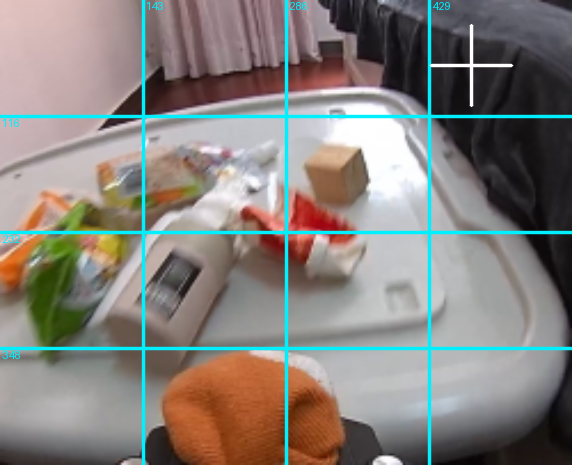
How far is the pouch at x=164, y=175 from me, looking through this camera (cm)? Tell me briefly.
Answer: The pouch at x=164, y=175 sits 31.7 cm from the camera.
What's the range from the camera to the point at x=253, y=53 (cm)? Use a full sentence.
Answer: The point at x=253, y=53 appears at a camera distance of 191.5 cm.
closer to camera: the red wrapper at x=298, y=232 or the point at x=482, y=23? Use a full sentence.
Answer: When the red wrapper at x=298, y=232 and the point at x=482, y=23 are compared by distance to the camera, the closer is the red wrapper at x=298, y=232.
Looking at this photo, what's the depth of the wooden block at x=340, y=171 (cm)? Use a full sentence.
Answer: The photo places the wooden block at x=340, y=171 at a depth of 28.5 cm.
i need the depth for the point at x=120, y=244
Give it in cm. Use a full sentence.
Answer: The point at x=120, y=244 lies at roughly 26.8 cm from the camera.
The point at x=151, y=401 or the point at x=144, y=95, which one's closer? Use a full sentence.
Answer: Between the point at x=151, y=401 and the point at x=144, y=95, the nearer to the camera turns out to be the point at x=151, y=401.
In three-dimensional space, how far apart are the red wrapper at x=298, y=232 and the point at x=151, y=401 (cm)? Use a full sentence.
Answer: Measured in 3D, the distance from the red wrapper at x=298, y=232 to the point at x=151, y=401 is 12.4 cm.
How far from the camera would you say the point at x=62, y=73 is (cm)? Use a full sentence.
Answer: Judging by eye, the point at x=62, y=73 is 112.5 cm from the camera.
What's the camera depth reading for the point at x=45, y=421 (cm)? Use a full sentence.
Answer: The range from the camera to the point at x=45, y=421 is 17.3 cm.
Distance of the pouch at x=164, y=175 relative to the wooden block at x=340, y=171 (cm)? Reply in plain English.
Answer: Straight-line distance, the wooden block at x=340, y=171 to the pouch at x=164, y=175: 14.4 cm.
